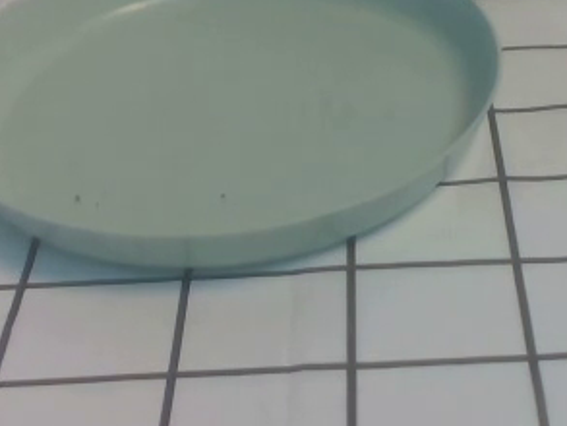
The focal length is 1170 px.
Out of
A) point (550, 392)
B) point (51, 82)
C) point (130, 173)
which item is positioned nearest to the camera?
point (550, 392)

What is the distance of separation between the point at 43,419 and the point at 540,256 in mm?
154

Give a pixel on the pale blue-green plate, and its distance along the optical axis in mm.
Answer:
(217,97), 435 mm

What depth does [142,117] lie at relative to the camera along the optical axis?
42.8cm

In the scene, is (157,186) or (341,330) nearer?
(341,330)

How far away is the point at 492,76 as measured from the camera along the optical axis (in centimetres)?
41.1

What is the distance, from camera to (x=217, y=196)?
1.276ft

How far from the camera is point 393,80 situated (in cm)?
43.6

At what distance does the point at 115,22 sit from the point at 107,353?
0.584 ft

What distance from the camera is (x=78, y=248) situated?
0.365 metres

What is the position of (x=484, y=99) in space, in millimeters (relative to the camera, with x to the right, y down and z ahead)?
(69, -39, 405)

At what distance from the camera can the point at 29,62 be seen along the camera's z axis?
0.452 meters

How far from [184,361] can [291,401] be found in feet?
0.117

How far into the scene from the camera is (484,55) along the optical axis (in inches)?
16.74

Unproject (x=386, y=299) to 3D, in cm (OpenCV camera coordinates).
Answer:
(3.0, 2.6, 34.7)

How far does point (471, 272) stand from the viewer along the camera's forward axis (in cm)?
35.3

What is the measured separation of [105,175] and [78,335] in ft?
0.241

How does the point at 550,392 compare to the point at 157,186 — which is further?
the point at 157,186
